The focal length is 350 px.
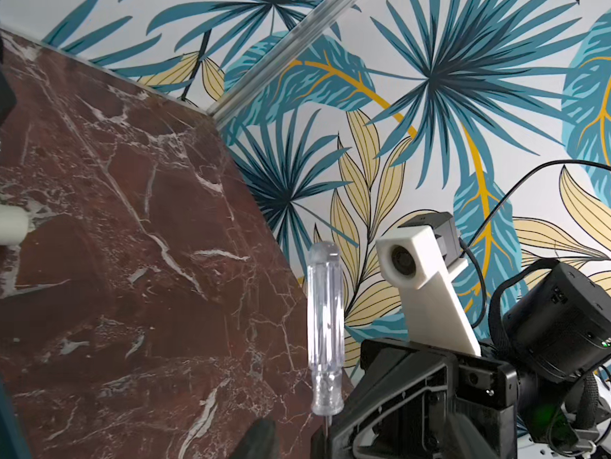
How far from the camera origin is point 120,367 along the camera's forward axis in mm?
384

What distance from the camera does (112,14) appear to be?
0.597m

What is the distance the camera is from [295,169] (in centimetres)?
83.9

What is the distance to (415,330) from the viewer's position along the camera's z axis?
0.725 ft

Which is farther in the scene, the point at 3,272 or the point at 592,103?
the point at 592,103

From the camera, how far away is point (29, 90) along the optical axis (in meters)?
0.489

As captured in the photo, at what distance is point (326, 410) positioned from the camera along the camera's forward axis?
151 millimetres

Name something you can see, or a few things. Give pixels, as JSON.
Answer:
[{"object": "clear handle", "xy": [325, 333]}]

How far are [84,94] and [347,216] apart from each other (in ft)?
1.621

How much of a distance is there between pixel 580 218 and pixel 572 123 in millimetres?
168

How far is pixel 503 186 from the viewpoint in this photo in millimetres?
638

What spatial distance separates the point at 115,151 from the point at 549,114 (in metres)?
0.741

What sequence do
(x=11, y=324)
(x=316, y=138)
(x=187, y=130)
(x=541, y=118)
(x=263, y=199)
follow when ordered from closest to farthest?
(x=11, y=324)
(x=541, y=118)
(x=187, y=130)
(x=316, y=138)
(x=263, y=199)

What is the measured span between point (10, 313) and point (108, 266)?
0.345 feet

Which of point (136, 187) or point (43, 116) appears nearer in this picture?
point (43, 116)

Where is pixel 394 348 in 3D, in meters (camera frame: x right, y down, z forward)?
(0.058, 0.072, 0.216)

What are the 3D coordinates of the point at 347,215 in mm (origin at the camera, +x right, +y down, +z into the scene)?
(102, -29, 785)

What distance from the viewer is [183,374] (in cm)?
43.4
